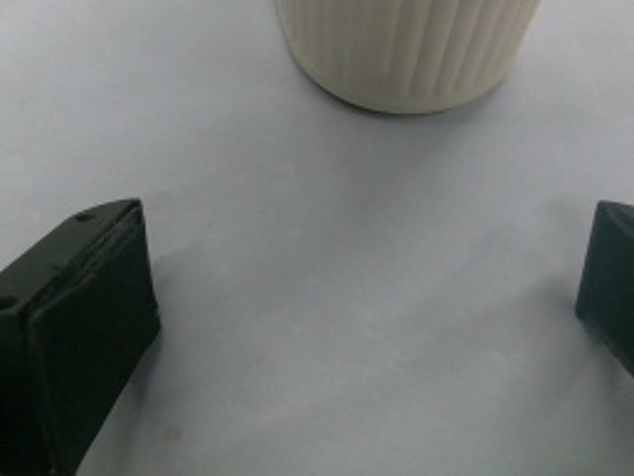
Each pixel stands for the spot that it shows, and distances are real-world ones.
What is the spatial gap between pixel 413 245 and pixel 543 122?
0.045 metres

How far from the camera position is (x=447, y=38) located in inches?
4.02

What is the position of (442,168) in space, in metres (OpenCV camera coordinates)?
(0.028, -0.015, 0.116)

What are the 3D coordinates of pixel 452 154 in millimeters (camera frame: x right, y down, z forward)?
(30, -19, 118)

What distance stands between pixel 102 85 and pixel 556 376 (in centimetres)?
11.6

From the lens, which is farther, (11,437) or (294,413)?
(294,413)

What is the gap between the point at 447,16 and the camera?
9.7 cm

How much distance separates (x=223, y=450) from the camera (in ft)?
0.305

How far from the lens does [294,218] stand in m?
0.111

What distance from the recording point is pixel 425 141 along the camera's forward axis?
11.9cm

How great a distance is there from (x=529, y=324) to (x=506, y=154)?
0.039 m

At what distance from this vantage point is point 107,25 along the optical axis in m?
0.134

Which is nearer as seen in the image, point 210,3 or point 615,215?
point 615,215

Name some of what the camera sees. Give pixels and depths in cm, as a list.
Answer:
- cream pump bottle (415,18): 9.7 cm

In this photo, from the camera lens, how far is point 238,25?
0.438 ft

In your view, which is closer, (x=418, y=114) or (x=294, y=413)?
(x=294, y=413)

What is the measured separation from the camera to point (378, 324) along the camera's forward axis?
0.102m

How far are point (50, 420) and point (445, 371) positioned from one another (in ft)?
0.213
